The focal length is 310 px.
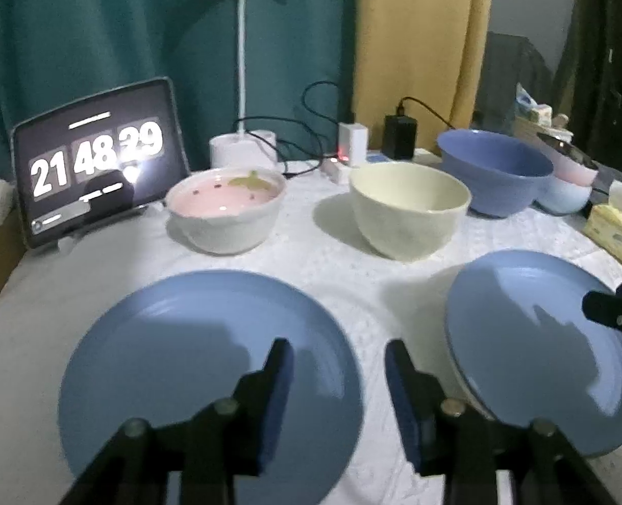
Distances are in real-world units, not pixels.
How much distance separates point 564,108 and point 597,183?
0.918 meters

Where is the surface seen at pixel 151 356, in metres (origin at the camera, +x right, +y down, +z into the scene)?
(-0.114, 0.071, 0.192)

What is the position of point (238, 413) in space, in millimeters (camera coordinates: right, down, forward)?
(-20, 42, 74)

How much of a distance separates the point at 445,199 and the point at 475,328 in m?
0.164

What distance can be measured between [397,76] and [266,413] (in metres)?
0.490

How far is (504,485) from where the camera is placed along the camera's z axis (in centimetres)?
11.3

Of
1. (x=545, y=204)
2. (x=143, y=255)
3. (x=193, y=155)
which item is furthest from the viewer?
(x=193, y=155)

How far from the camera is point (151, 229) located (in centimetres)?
34.1

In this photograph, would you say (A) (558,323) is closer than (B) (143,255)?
Yes

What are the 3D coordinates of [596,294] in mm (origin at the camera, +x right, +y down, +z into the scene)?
(172, 22, 129)

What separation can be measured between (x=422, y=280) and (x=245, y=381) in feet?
0.711

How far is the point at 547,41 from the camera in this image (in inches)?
32.93

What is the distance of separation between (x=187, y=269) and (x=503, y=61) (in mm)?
1244

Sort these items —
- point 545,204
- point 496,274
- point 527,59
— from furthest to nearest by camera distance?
point 527,59, point 545,204, point 496,274

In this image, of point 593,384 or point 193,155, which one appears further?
point 193,155

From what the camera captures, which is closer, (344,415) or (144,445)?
(144,445)

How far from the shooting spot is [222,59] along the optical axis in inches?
14.50

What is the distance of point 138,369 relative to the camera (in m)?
0.182

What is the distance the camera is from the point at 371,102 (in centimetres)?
44.6

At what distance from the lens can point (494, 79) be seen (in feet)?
2.907

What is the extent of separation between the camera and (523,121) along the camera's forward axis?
0.458m

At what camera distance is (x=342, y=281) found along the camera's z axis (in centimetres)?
26.9

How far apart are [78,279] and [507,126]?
739mm
